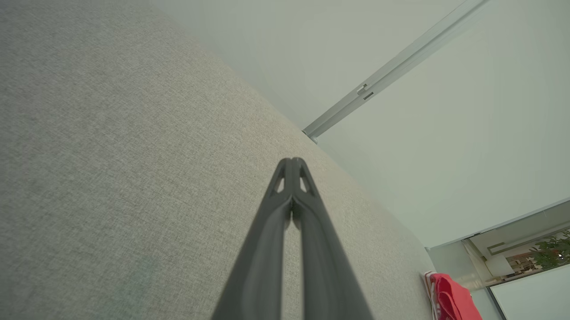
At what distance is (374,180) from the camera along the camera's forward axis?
36.56 inches

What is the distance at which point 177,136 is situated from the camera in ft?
0.736

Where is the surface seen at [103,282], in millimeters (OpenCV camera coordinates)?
(-116, 84, 131)

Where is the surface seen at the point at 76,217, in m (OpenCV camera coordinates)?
(-0.139, 0.044, 0.136)

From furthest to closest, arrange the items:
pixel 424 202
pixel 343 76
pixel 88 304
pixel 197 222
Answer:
1. pixel 424 202
2. pixel 343 76
3. pixel 197 222
4. pixel 88 304

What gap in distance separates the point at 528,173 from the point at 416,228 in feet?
1.674

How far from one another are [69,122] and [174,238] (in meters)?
0.123

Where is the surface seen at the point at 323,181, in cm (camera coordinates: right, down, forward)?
(6.7, 5.4, 39.2)

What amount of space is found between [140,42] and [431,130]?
0.864m

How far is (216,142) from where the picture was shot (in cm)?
25.8

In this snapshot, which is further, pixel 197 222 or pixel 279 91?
pixel 279 91

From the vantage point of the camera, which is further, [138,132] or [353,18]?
[353,18]

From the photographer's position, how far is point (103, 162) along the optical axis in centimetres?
16.4

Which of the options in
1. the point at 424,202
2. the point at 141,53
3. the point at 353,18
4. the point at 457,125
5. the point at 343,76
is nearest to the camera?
the point at 141,53

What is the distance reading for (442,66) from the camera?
642 millimetres

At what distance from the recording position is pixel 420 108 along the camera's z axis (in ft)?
2.377

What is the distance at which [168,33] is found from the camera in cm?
32.3

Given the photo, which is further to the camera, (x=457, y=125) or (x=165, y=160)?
(x=457, y=125)

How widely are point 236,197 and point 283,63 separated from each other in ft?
1.779

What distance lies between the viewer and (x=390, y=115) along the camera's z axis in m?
0.751

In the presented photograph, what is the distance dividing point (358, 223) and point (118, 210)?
0.366 m

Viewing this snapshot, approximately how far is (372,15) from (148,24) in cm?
53.9

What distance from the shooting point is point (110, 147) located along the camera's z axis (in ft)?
0.569
